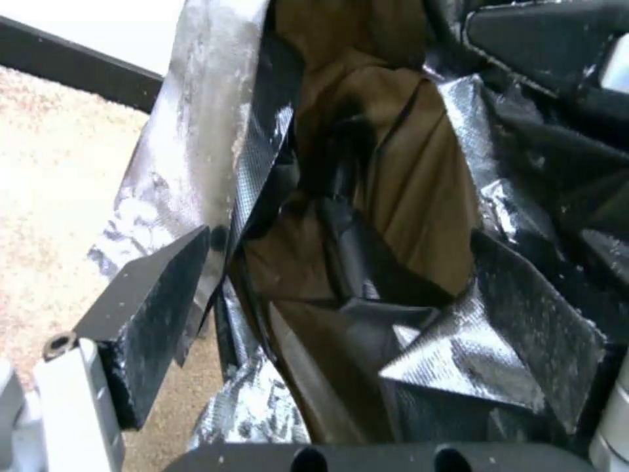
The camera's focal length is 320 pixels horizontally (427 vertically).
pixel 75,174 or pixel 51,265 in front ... pixel 51,265
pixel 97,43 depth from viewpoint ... 17.2in
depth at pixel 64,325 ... 12.7in
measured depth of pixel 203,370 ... 14.1in
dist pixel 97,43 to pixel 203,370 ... 14.5in
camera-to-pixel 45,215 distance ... 14.2in
